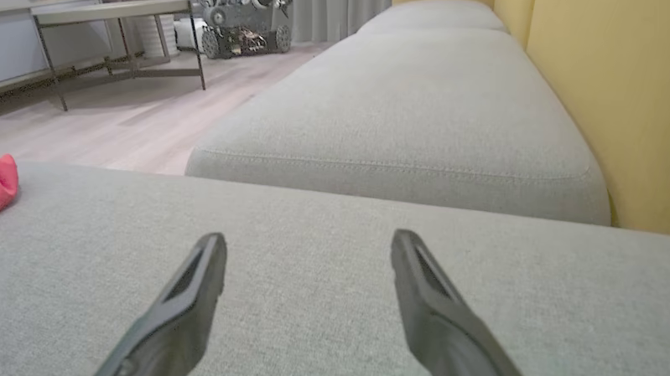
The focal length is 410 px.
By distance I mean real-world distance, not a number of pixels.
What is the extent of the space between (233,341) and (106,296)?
0.09 metres

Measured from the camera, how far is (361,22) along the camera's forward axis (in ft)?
11.70

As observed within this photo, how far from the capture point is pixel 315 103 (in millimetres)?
637

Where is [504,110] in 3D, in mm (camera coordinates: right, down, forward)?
(234, -106, 598)

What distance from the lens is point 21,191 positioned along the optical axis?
1.243ft

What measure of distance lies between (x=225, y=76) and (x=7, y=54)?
115.4 cm

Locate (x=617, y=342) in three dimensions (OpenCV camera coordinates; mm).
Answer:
(133, 73, 197)

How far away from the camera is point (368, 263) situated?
257 mm

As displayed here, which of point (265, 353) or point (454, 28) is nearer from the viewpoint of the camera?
point (265, 353)

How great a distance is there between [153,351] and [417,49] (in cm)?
100.5

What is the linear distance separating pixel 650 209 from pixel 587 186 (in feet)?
0.21

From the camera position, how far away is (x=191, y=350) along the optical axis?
78 millimetres

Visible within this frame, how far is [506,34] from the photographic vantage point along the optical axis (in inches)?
51.17

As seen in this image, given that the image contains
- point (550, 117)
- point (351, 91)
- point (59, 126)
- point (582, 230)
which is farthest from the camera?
point (59, 126)

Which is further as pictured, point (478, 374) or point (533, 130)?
point (533, 130)

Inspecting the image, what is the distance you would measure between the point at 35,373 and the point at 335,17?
3744 millimetres

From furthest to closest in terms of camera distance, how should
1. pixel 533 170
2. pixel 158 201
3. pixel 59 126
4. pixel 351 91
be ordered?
pixel 59 126 > pixel 351 91 > pixel 533 170 > pixel 158 201

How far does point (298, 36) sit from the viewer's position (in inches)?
146.47

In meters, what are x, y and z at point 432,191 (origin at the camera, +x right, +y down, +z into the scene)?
(0.113, 0.005, 0.493)

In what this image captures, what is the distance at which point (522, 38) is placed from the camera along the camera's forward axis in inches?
54.69

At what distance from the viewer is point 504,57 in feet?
3.09

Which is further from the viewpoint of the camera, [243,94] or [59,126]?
[243,94]

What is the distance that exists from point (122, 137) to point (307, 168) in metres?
1.38
